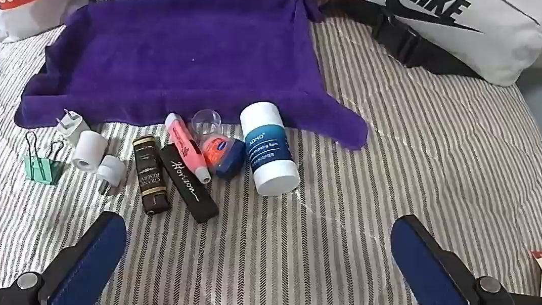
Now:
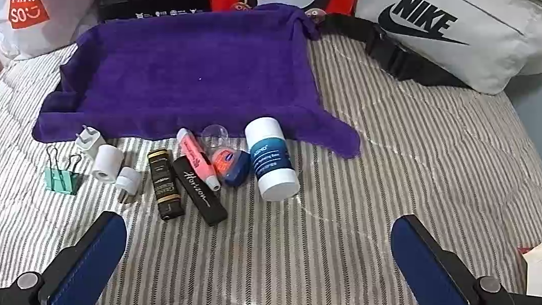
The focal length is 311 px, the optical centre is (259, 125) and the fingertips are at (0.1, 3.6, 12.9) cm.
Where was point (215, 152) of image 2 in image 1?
[206, 140]
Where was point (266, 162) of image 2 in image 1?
[262, 153]
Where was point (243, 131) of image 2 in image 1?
[238, 117]
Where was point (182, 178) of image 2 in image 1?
[170, 168]
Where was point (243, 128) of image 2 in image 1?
[238, 114]
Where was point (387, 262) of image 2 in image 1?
[394, 267]
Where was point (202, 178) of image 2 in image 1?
[192, 168]
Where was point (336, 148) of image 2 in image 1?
[341, 138]
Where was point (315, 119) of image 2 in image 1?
[318, 106]
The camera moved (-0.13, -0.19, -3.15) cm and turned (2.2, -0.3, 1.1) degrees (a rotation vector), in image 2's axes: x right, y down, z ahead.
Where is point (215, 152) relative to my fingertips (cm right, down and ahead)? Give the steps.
Same point in image 1: (206, 140)
Lens distortion: small
Corrected for the turn = (206, 140) rotated by (-2.2, 0.3, -1.1) degrees = (208, 153)
Shift in x = 208 - 215 = -7 px, too small to triangulate
Depth ≈ 30.5 cm
Right of the camera = (x - centre x) × depth / focal length = (215 - 259) × 30.5 / 311 = -4.3 cm
Down from the camera = (y - centre y) × depth / focal length = (152 - 125) × 30.5 / 311 = 2.6 cm
Offset = (right, down, depth) - fingertips = (-4.3, 2.6, 30.5) - (0.1, 3.6, 12.9) = (-4.4, -1.0, 17.6) cm
Is that point where the fingertips would close? no
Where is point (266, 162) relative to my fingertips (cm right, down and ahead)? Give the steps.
Same point in image 1: (262, 153)
Lens distortion: small
Corrected for the turn = (262, 153) rotated by (-2.2, 0.3, -1.1) degrees = (264, 165)
Shift in y = 165 - 162 = 3 px, too small to triangulate
Depth ≈ 27.2 cm
Right of the camera = (x - centre x) × depth / focal length = (266 - 259) × 27.2 / 311 = 0.6 cm
Down from the camera = (y - centre y) × depth / focal length = (162 - 125) × 27.2 / 311 = 3.2 cm
Offset = (right, down, depth) - fingertips = (0.6, 3.2, 27.2) - (0.1, 3.6, 12.9) = (0.5, -0.4, 14.3) cm
Is that point where the fingertips would close? no
